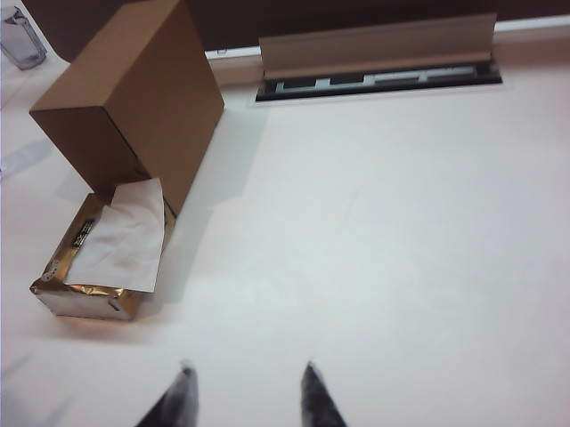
**I'd like to know which is nearer the camera: point 495,348 or the tissue pack seen at 103,259. Answer in a sentence.**
Between point 495,348 and the tissue pack seen at 103,259, the one more in the foreground is point 495,348.

**Identify the one closer to the camera: point 537,292 or point 253,125. Answer in a sentence.**
Of point 253,125 and point 537,292, the one nearer the lens is point 537,292.

**Compared with point 288,242, is point 549,109 closer to the camera? Write 1 for yes and 0 for no.**
0

**Looking at this photo, what's the depth of point 176,54? Answer in a sentence.**
From where the picture was taken, point 176,54 is about 51.9cm away.

**What's the 3D distance point 5,332 to the tissue pack seen at 103,259? Tell me briefly.**
Point 5,332 and the tissue pack seen at 103,259 are 15.3cm apart.

**Estimate how far from the lens point 5,332 is. Tell me briefly.**
The distance from the camera to point 5,332 is 45.3cm.

**distance point 176,54 and point 495,348
Tell me briefly.**
The Euclidean distance from point 176,54 to point 495,348 measures 48.5cm.

